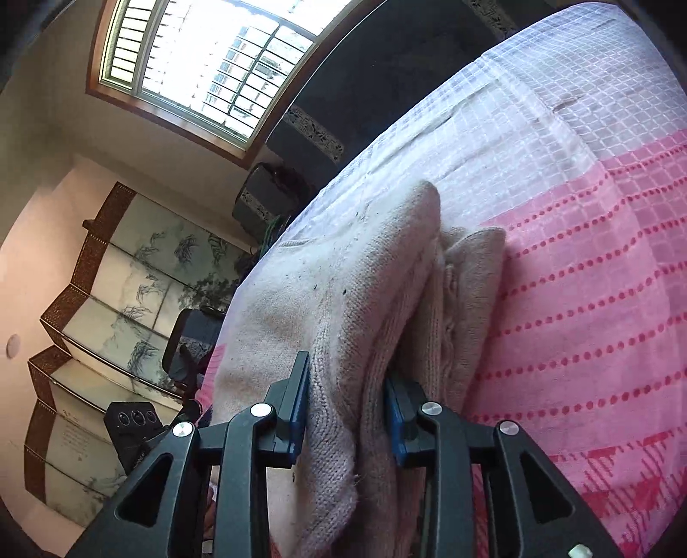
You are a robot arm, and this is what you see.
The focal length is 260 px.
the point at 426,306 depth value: 11.3 centimeters
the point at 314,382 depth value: 9.6 centimeters
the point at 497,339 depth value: 11.1 centimeters
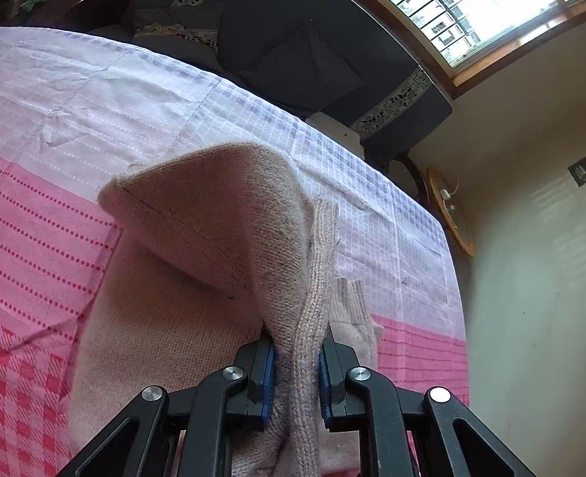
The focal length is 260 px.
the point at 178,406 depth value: 6.1 centimeters
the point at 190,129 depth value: 28.1 centimeters
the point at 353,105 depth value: 105.7 centimeters
